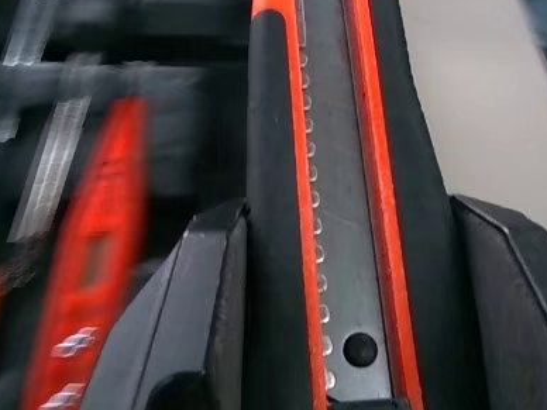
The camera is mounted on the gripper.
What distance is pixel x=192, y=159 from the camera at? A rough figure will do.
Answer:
about 7 inches
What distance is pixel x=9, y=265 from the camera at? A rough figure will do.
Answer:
about 6 inches
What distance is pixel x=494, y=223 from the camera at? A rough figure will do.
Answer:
about 3 inches
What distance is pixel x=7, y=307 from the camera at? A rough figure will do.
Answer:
about 6 inches
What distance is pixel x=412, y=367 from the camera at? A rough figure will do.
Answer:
about 3 inches
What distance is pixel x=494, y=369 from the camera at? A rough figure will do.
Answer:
about 3 inches
